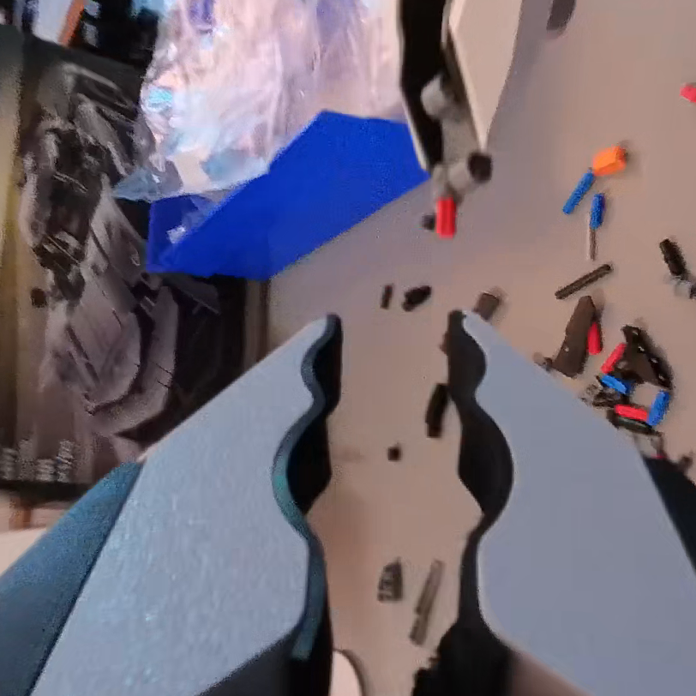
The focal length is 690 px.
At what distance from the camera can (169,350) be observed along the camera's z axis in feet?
1.988

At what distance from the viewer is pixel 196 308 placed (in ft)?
2.070

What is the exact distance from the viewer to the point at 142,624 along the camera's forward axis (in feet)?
0.234

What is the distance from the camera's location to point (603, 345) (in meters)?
0.310

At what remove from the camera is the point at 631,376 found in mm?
289

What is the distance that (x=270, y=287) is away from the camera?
62.3cm

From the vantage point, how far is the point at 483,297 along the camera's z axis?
373 mm
